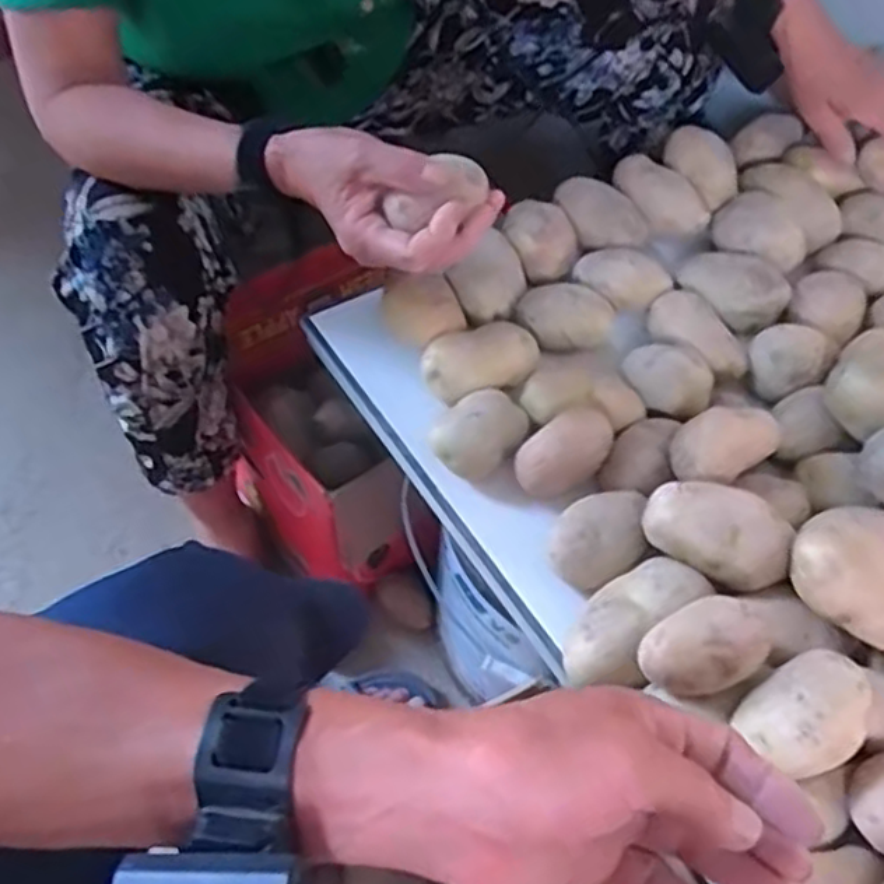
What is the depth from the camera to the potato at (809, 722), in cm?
44.2
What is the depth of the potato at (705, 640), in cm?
45.7
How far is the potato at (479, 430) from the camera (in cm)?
57.9
